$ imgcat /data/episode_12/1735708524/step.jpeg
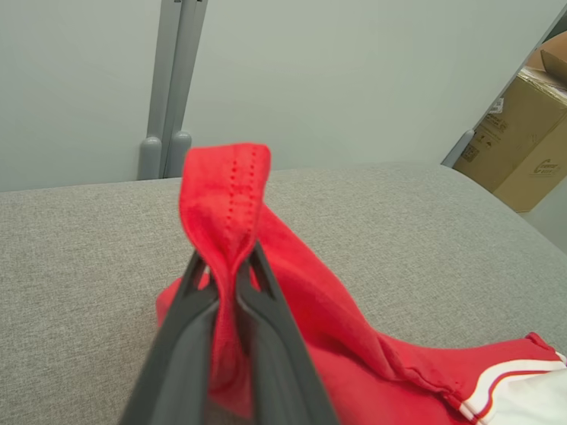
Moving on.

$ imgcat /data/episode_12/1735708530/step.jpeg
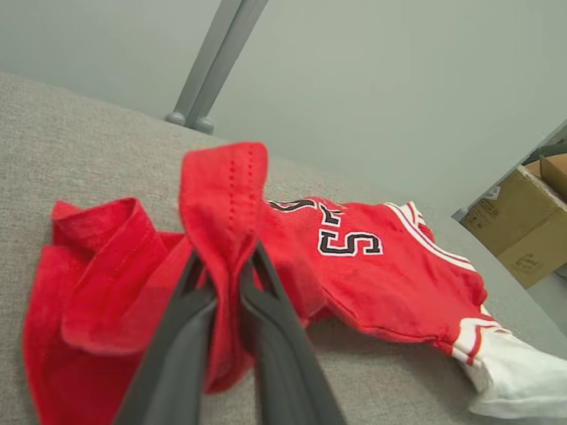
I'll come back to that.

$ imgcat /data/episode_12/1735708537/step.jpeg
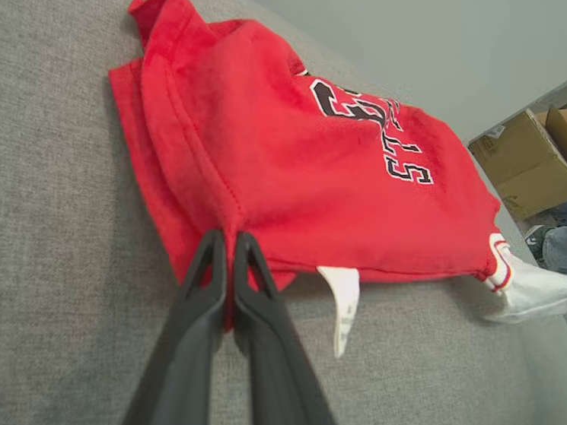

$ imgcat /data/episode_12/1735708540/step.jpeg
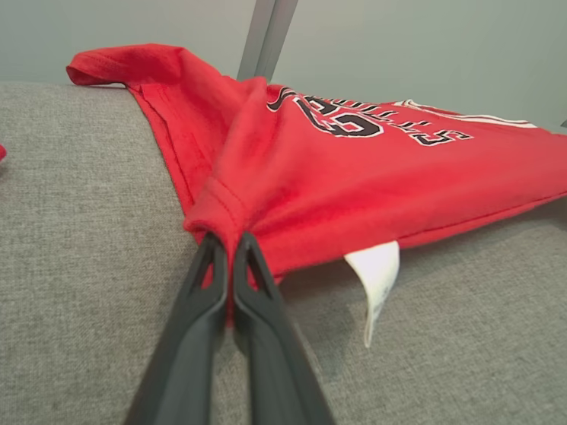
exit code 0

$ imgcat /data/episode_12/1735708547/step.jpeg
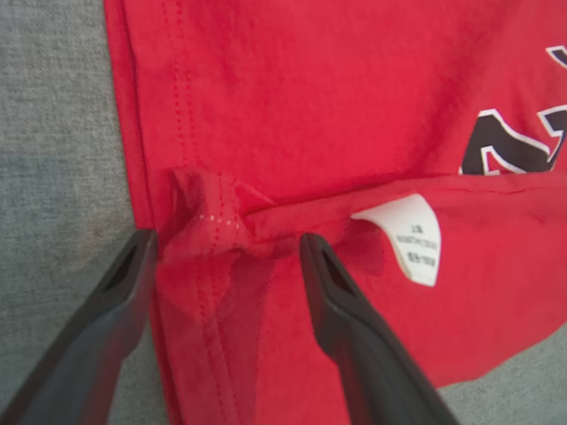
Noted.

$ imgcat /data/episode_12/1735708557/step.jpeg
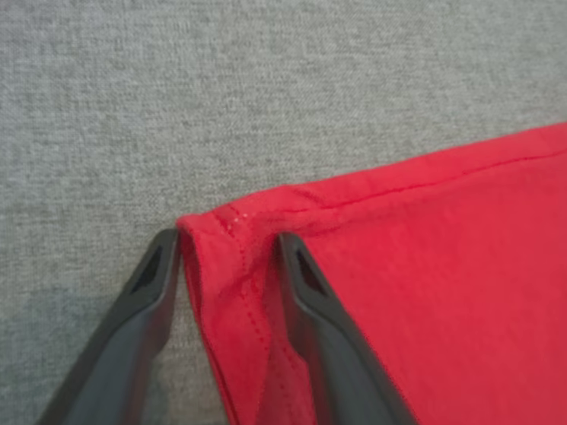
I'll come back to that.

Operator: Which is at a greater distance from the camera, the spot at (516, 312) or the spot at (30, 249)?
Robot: The spot at (516, 312).
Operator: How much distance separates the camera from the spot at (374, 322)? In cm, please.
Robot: 11 cm.
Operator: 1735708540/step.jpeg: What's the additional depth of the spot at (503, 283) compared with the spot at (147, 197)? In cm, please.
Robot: 4 cm.
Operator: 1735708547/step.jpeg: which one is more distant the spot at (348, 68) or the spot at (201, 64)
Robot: The spot at (348, 68).
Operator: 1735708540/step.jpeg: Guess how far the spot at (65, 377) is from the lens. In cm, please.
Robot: 10 cm.
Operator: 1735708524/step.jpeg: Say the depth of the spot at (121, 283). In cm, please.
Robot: 25 cm.
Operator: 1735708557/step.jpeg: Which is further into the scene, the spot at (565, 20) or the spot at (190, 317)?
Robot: The spot at (565, 20).
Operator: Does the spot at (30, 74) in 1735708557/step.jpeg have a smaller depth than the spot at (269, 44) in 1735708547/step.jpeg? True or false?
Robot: True.
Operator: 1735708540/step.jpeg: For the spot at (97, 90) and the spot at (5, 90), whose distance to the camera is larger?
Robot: The spot at (97, 90).
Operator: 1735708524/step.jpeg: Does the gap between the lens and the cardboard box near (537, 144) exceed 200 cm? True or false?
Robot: False.
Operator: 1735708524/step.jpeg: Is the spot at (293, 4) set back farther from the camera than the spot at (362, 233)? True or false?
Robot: True.
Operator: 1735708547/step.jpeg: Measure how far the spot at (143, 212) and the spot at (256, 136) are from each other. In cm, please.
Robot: 5 cm.
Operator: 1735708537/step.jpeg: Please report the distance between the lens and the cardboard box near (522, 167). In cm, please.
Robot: 110 cm.
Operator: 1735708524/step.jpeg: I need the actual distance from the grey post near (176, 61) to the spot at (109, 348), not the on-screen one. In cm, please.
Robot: 45 cm.
